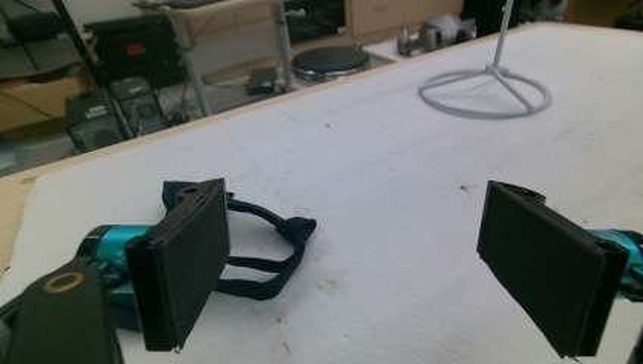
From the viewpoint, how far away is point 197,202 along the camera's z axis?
0.271 ft

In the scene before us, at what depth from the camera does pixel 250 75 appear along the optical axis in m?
2.41

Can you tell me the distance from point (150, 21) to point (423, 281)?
2.60 metres

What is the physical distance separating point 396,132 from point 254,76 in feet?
7.30

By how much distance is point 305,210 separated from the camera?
0.24m

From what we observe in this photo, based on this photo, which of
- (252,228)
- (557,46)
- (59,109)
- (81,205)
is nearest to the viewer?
(252,228)

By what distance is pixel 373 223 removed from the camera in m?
0.22

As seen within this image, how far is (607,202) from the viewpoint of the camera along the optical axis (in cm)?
21.9

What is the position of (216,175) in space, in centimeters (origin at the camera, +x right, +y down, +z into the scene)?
(-9.2, -0.6, 28.8)

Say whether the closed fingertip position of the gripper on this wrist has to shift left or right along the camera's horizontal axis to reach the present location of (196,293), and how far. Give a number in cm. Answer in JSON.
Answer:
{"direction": "left", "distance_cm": 3.9}

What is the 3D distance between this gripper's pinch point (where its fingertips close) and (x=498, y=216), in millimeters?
45

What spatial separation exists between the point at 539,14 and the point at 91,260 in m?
3.66

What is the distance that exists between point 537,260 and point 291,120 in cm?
31.0

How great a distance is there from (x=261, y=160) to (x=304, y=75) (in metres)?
1.01

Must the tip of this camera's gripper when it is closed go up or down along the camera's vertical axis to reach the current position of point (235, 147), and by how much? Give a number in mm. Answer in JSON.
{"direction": "up", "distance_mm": 41}

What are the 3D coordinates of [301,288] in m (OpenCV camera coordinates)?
(-0.012, 0.060, 0.185)

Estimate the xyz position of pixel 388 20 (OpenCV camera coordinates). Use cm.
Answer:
(59.5, -143.1, 290.0)

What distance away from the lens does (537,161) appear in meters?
0.26

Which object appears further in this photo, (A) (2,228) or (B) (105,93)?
(B) (105,93)

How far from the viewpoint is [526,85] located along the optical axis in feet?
1.26

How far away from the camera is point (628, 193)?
0.735 ft

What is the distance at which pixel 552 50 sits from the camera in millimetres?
471

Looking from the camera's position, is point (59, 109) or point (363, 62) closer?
point (363, 62)

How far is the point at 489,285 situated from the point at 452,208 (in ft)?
0.21

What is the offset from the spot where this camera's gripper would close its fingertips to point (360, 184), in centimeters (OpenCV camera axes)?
(2.1, -0.6, 14.6)

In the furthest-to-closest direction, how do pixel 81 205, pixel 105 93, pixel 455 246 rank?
pixel 105 93 > pixel 81 205 > pixel 455 246

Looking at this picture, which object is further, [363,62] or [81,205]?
[363,62]
